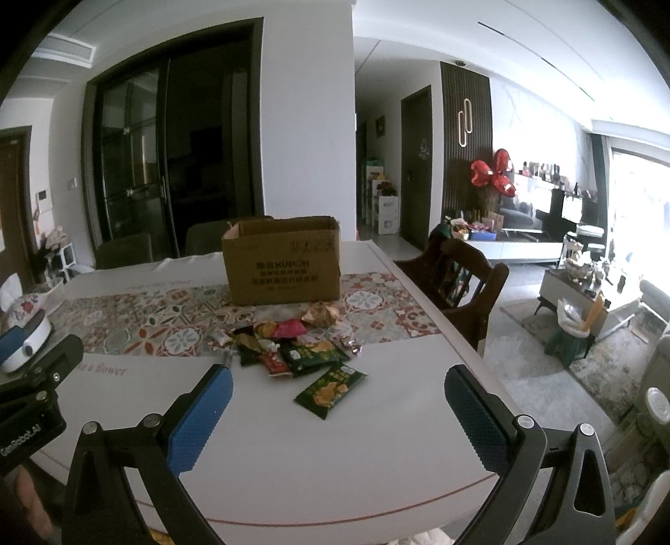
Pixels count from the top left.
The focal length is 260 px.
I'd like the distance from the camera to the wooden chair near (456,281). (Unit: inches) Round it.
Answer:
28 in.
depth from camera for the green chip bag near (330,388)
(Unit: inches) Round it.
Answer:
12 in.
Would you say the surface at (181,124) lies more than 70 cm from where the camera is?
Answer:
Yep.
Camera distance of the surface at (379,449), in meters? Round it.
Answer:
0.24 m.
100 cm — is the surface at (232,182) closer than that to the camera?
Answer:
Nope.
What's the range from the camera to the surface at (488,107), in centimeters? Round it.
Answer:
202 cm.
